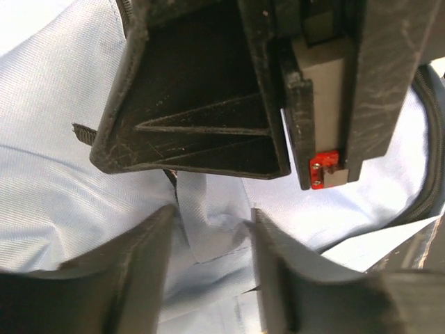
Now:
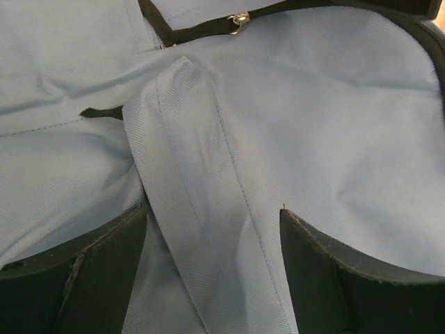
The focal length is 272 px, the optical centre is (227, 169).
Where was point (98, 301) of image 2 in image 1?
on the gripper
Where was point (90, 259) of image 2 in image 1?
on the gripper
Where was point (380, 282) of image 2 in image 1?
on the gripper
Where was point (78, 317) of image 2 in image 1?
on the gripper
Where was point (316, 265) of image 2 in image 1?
on the gripper
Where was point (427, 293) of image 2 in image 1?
on the gripper
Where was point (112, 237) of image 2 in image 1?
on the gripper
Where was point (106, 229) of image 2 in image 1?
on the gripper
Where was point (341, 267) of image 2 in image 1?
on the gripper
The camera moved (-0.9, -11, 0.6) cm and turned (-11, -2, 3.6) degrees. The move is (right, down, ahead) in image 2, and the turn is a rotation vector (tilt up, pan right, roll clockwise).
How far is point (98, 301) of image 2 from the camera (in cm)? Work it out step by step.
Same point in image 1: it moves with the camera, so can't triangulate
Depth by eye ≈ 9.2 cm
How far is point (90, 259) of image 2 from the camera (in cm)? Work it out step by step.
Same point in image 1: it moves with the camera, so can't triangulate
Depth by eye ≈ 8.6 cm
